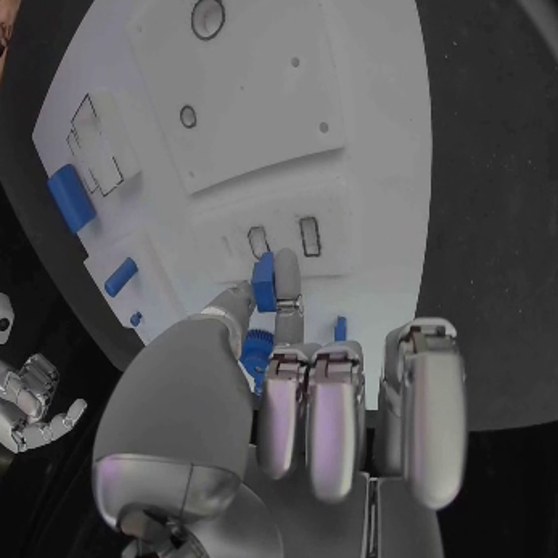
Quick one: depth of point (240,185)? 140mm
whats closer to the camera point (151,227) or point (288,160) Point (288,160)
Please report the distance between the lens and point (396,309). 151mm
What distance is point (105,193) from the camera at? 146mm
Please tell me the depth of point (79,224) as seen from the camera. 166mm
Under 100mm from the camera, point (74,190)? No
